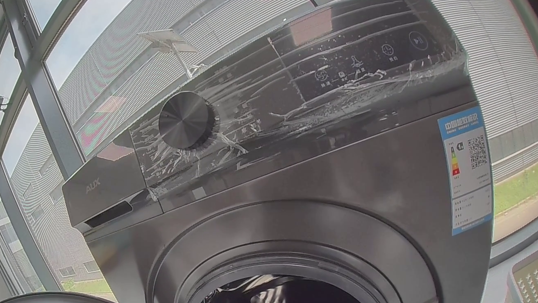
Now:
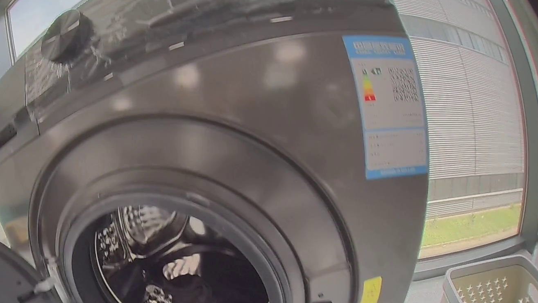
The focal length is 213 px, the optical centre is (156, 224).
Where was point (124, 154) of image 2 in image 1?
[259, 231]
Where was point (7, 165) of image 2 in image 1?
[120, 236]
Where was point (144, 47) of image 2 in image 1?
[279, 139]
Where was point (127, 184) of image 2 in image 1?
[261, 255]
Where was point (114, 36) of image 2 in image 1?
[248, 127]
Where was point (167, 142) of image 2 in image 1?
[301, 222]
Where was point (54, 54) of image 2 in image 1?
[184, 143]
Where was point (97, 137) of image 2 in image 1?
[230, 216]
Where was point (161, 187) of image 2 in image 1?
[294, 257]
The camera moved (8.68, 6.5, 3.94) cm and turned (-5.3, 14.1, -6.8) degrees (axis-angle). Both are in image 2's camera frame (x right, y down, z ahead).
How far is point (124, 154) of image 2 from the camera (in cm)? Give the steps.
In image 1: (259, 231)
Lens distortion: too large to triangulate
Estimated depth: about 20.3 cm
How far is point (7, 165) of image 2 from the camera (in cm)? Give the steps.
In image 1: (120, 236)
Lens distortion: too large to triangulate
Estimated depth: about 28.1 cm
